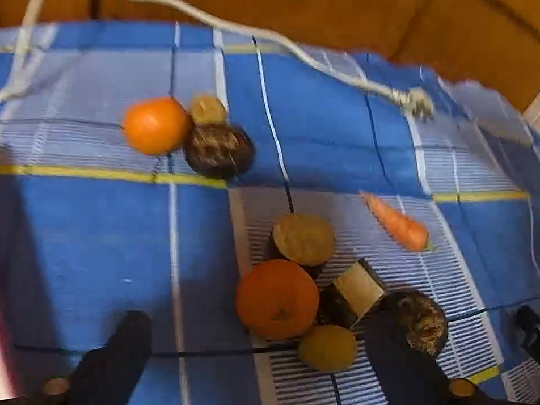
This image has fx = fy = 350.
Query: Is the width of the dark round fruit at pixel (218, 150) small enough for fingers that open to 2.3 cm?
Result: No
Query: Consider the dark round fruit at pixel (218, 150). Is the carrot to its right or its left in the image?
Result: Right
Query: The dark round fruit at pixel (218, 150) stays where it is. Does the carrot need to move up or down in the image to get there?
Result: Up
